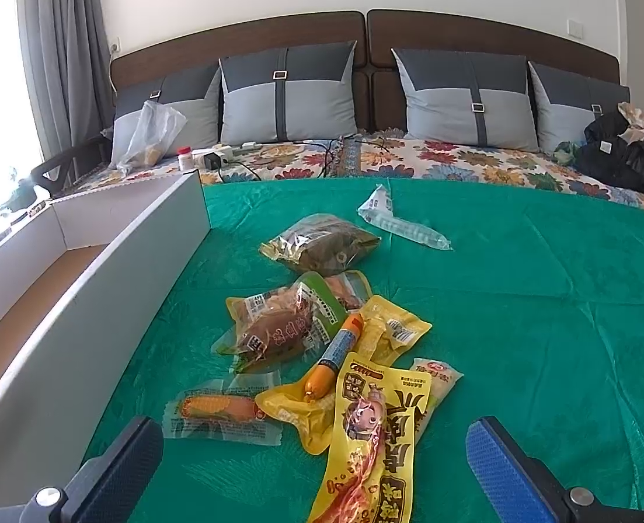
**Depth-wise, point [78, 141] or point [327, 309]: which comes first?**
Looks like point [327, 309].

**Depth-wise, point [180, 449] or point [547, 321]: which comes first?**
Looks like point [180, 449].

**Depth-wise, point [408, 311] or point [448, 72]: which comes first?**
Looks like point [408, 311].

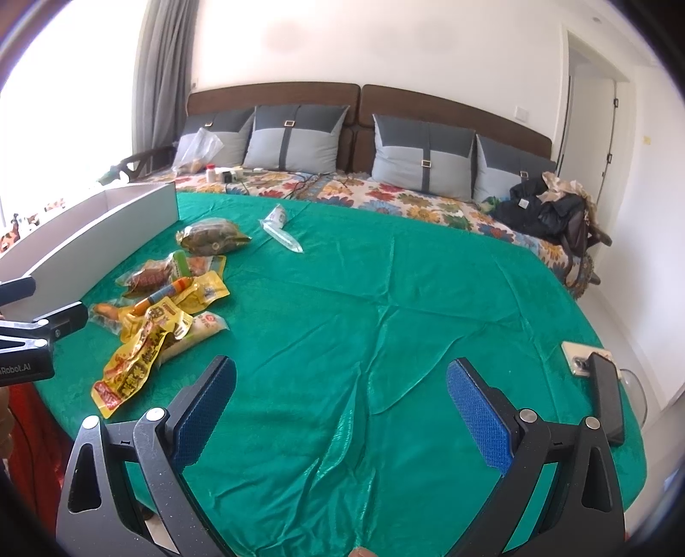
**Depth-wise, point [139, 354] or point [281, 308]: which comes first?**
Looks like point [139, 354].

**Depth-wise, point [478, 133] or point [200, 211]: which comes first?**
Looks like point [200, 211].

**Depth-wise, point [149, 126] or point [184, 239]: which comes first?**
Looks like point [184, 239].

